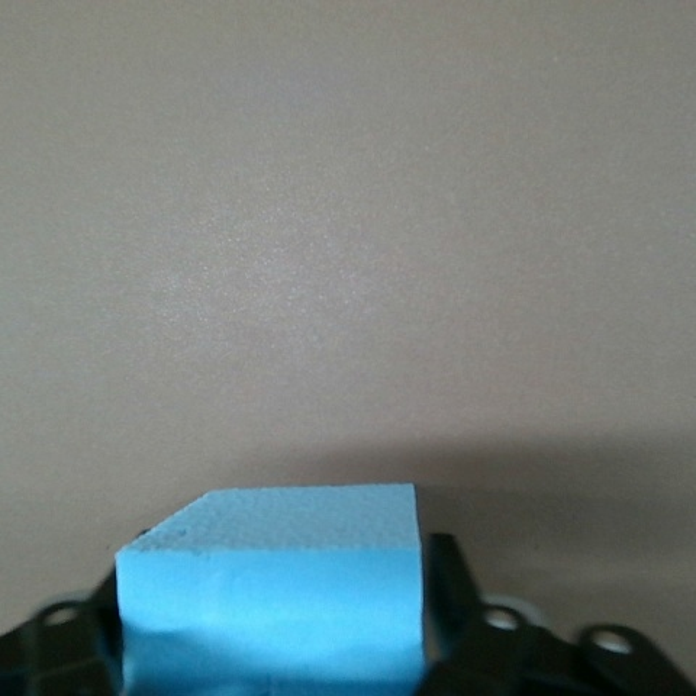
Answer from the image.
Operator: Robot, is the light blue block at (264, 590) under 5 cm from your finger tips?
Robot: Nope.
